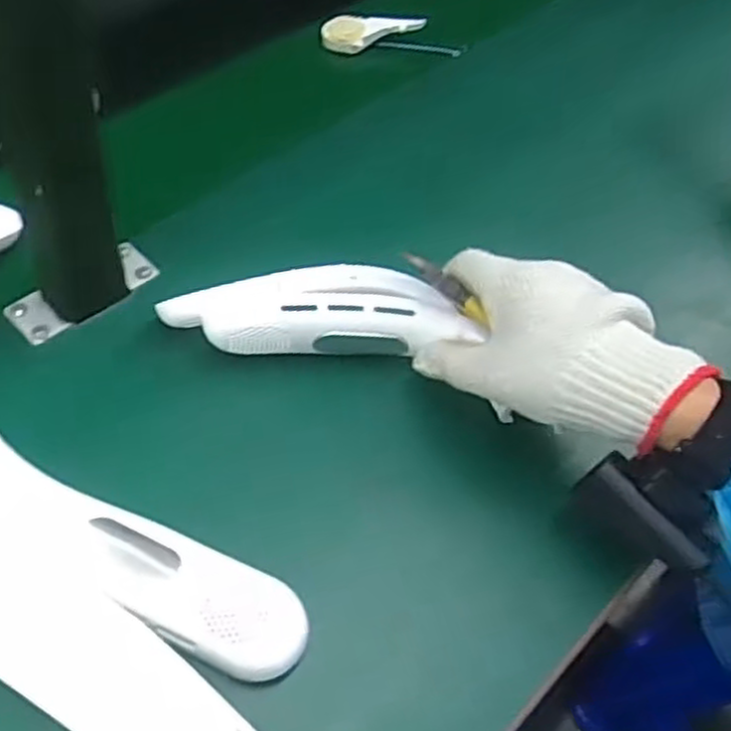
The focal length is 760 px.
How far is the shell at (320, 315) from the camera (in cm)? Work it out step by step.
Edges: (155, 313), (469, 318)
True size ≈ 19.8 cm
Size in pixels = √((469 − 155)² + (318 − 313)²) = 314 px
Depth = focal length × true size ÷ size in pixels = 760 × 19.8 ÷ 314 = 47.9 cm
